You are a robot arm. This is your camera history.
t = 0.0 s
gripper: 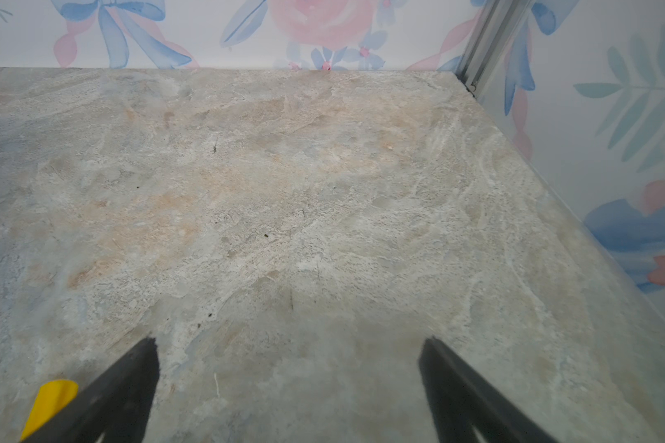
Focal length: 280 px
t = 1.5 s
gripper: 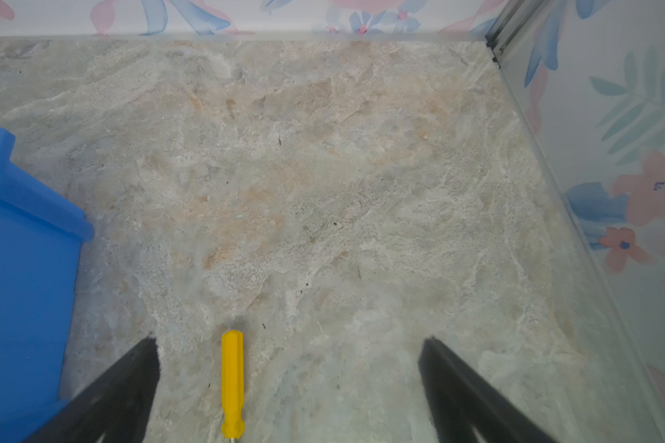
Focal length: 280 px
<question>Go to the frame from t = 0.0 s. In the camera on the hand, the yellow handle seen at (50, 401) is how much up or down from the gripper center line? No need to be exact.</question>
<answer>Around 6 cm down, I think.</answer>
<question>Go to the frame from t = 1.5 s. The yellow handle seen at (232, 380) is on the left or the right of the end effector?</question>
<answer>I'd say left.</answer>
